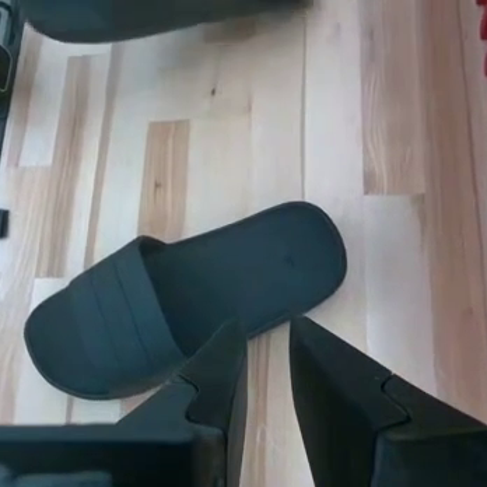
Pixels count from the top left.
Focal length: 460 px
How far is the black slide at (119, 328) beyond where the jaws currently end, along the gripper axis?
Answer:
161 mm
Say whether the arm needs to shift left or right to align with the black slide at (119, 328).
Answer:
left
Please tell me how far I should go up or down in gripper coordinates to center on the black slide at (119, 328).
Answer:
91 mm down
